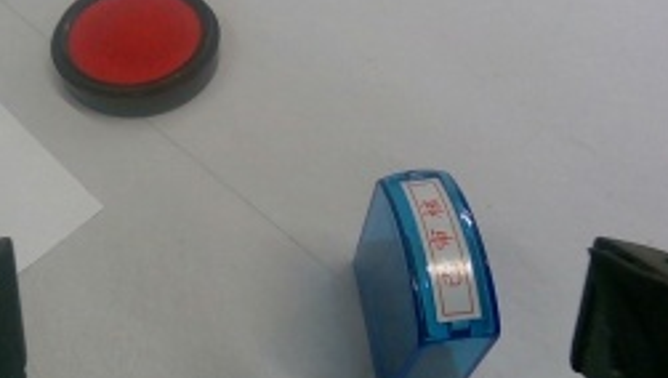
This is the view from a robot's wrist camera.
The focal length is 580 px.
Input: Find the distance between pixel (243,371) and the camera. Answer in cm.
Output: Approximately 17.7 centimeters
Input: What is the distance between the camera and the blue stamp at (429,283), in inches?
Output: Approximately 5.5 inches
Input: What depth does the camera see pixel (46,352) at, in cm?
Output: Approximately 17.1 centimeters
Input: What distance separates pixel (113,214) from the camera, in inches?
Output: Approximately 7.9 inches
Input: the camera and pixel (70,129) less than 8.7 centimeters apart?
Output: No
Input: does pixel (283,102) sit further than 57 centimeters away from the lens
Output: No
